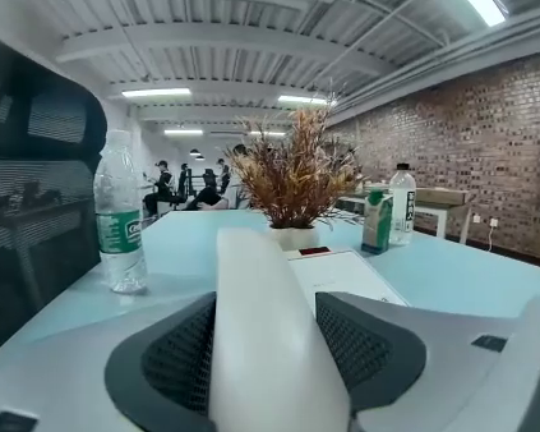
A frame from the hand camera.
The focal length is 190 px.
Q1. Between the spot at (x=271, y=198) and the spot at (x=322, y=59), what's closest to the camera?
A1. spot at (x=271, y=198)

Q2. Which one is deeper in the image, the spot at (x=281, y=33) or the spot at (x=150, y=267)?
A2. spot at (x=281, y=33)

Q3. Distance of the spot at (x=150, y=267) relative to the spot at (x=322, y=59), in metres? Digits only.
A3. 3.35

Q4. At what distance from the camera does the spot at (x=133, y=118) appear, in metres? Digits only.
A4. 3.51

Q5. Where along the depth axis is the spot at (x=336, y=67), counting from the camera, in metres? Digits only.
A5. 2.76

